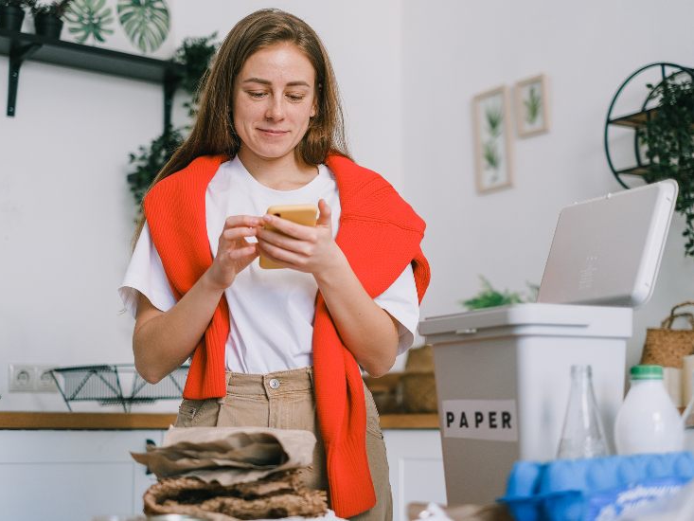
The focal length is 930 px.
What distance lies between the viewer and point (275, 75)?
1263 mm

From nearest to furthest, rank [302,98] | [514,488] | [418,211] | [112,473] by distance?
[514,488] < [302,98] < [112,473] < [418,211]

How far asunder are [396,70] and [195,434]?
10.2ft

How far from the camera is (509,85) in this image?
3.32m

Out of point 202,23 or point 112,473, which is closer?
point 112,473

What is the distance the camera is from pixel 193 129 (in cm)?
139

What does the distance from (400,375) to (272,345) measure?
2.10 m

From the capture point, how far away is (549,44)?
3.17m

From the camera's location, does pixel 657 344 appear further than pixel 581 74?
No

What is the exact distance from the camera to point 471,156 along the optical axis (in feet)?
11.3

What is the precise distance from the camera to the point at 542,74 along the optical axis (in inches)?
125

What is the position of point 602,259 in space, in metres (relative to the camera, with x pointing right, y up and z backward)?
(0.34, 0.00, -1.23)

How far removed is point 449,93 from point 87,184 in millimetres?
1408

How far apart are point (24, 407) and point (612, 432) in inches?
88.5

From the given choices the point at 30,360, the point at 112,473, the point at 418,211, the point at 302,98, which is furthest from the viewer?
the point at 418,211

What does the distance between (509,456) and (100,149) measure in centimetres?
238

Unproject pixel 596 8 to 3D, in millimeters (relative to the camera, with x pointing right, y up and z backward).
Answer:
(810, 817, -3019)

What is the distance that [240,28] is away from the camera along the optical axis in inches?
51.2

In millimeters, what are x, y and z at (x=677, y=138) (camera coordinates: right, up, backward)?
(901, 332, -2533)

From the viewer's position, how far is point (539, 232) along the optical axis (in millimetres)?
3149

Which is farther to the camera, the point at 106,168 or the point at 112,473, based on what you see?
the point at 106,168

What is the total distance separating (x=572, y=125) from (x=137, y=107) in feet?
4.88

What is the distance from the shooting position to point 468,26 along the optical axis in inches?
139
